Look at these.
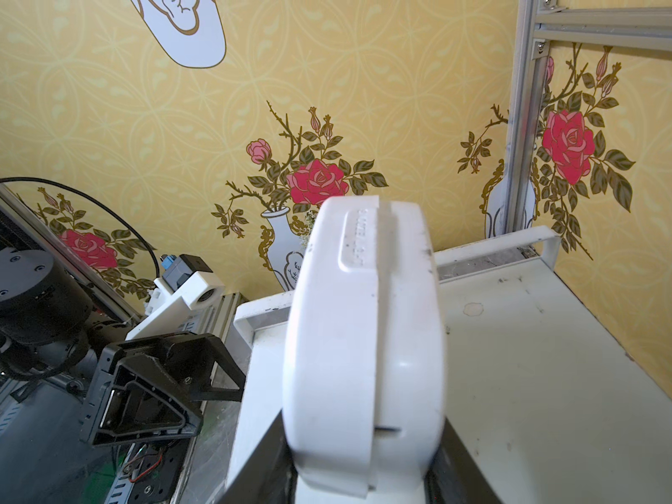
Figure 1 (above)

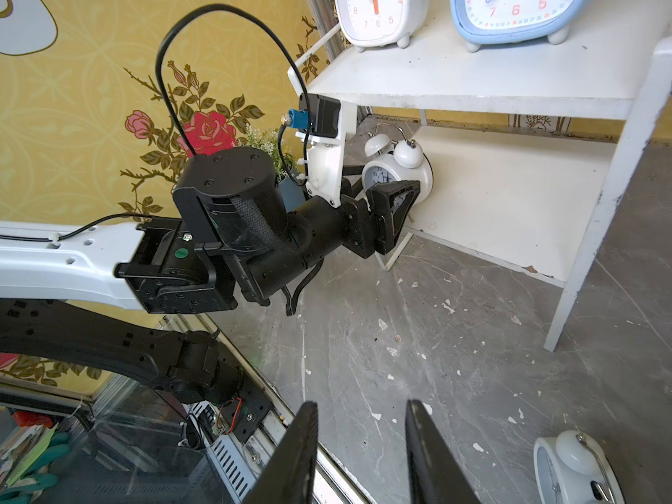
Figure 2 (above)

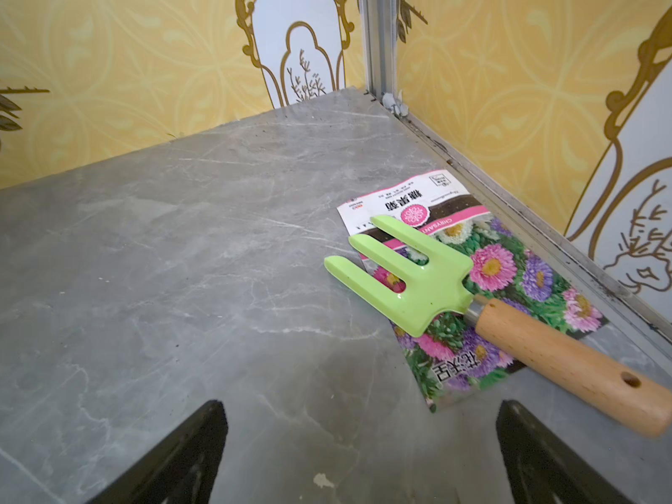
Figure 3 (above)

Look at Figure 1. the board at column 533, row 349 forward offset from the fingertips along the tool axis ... 0.050 m.
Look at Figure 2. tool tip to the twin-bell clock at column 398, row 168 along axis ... 0.279 m.
